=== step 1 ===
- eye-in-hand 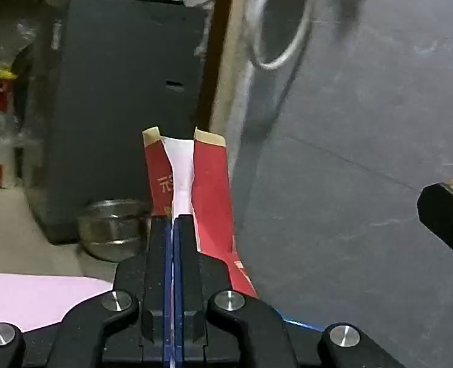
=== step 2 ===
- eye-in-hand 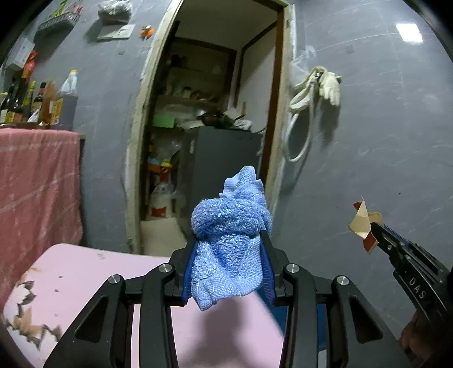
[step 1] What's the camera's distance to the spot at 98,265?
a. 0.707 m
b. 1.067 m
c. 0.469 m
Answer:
b.
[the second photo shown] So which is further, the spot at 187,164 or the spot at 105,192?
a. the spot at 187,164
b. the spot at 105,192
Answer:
a.
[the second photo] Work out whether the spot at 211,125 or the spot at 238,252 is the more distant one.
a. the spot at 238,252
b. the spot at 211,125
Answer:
b.
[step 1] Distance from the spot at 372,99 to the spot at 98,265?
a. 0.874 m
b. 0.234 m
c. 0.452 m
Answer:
a.
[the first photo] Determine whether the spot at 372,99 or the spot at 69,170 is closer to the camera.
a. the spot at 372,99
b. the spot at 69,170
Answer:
a.
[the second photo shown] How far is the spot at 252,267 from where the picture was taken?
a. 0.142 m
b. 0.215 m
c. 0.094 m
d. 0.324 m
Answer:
c.
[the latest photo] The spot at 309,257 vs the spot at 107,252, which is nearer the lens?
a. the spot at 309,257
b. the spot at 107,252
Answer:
b.
